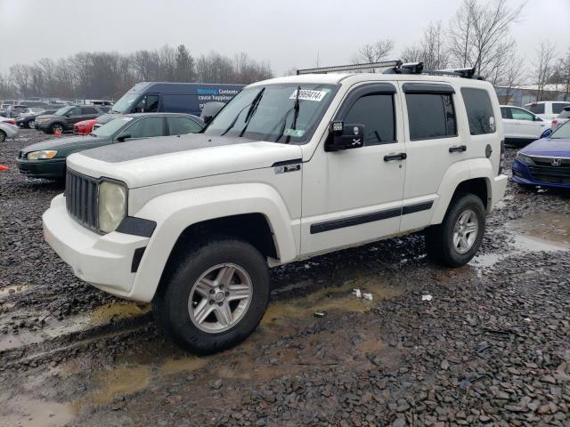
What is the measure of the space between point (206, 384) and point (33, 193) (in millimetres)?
7551

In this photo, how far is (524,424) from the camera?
8.65 feet

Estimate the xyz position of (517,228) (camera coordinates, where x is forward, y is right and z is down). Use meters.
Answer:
(6.91, 3.62, 0.23)

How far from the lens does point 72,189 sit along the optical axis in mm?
3539

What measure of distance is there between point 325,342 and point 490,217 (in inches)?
204

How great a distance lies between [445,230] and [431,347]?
176cm

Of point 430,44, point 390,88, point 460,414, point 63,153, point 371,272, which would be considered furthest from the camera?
point 430,44

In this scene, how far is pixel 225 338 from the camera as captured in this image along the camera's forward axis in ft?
11.0

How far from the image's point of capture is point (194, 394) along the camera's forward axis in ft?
9.55

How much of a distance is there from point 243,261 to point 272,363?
781 millimetres

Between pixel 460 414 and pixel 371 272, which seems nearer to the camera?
pixel 460 414

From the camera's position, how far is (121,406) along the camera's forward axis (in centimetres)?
279

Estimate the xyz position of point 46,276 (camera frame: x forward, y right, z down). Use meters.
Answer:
(4.68, -2.52, 0.66)

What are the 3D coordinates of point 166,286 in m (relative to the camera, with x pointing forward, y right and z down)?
(3.06, -0.81, 0.51)

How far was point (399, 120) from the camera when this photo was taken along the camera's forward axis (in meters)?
4.20

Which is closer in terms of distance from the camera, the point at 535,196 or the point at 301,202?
the point at 301,202

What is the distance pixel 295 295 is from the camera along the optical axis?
440 centimetres

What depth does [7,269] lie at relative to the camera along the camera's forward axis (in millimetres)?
4840

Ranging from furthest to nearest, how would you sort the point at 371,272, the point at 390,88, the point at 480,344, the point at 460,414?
1. the point at 371,272
2. the point at 390,88
3. the point at 480,344
4. the point at 460,414

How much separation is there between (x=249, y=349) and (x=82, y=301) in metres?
1.79

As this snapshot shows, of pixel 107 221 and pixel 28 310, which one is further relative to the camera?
pixel 28 310

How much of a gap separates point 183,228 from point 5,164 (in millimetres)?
12812

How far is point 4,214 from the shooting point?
23.4 feet
